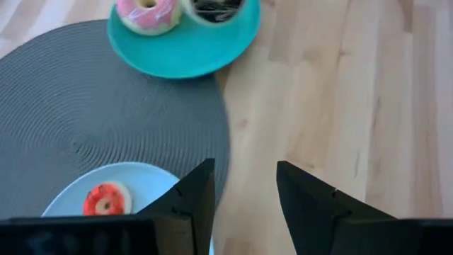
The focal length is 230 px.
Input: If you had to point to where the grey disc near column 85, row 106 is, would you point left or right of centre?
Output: left
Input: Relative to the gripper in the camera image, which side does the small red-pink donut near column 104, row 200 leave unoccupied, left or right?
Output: right
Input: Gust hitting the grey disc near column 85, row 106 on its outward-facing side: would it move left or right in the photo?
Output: right
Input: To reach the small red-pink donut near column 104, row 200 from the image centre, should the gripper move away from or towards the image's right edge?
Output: away from
